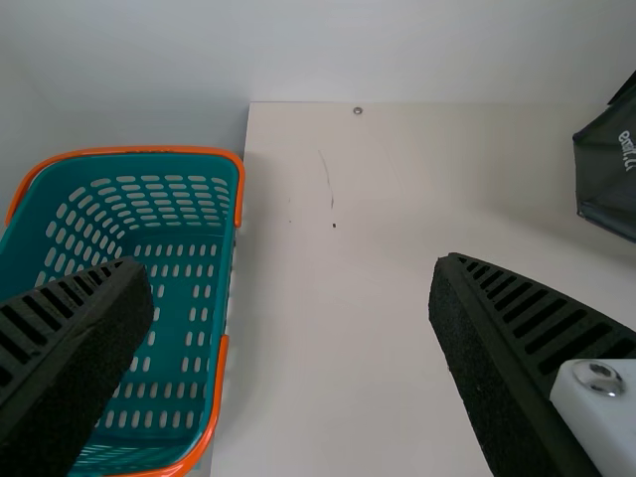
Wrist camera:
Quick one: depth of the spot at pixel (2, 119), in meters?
0.543m.

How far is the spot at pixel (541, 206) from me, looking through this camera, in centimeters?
52.0cm.

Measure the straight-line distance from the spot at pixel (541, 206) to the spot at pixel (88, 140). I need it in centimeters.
74.8cm.

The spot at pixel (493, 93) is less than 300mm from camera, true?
No.

